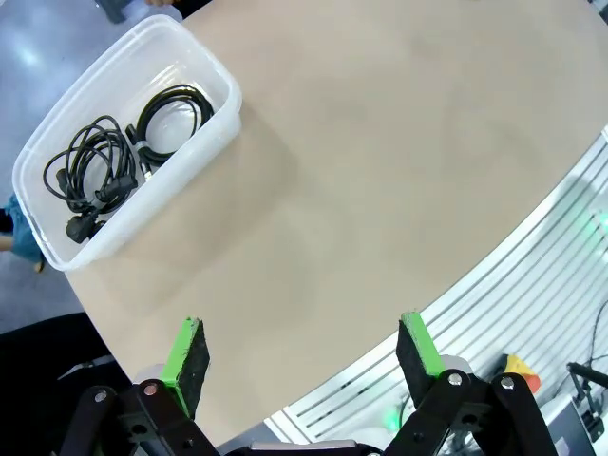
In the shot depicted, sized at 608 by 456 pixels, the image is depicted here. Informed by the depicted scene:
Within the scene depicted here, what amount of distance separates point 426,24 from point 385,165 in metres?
0.263

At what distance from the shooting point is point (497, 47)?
456mm

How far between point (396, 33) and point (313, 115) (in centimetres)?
19.9

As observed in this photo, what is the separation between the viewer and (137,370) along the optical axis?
469mm

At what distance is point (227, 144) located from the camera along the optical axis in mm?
473

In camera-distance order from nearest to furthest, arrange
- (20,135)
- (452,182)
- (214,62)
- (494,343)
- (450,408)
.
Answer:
(450,408), (214,62), (452,182), (494,343), (20,135)

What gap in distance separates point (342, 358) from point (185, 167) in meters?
0.325

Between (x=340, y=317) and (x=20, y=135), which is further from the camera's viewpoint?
(x=20, y=135)

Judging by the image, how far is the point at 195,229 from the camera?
471mm

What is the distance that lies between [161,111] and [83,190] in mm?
174

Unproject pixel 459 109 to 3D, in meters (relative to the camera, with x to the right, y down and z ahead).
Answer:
(0.235, -0.187, 0.457)

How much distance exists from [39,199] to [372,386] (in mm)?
643

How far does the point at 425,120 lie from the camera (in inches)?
18.07

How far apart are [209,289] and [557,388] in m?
0.758

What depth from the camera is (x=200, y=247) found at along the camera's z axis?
18.49 inches

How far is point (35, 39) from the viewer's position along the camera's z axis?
1535 mm

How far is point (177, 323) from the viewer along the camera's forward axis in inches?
18.42

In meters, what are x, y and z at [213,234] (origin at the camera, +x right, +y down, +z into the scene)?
(-0.124, -0.001, 0.469)

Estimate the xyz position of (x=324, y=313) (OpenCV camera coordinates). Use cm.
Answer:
(3.0, 10.6, 45.7)

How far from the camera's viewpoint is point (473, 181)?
1.483ft

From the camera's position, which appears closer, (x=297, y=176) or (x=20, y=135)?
(x=297, y=176)

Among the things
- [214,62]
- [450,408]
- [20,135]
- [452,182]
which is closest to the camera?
[450,408]
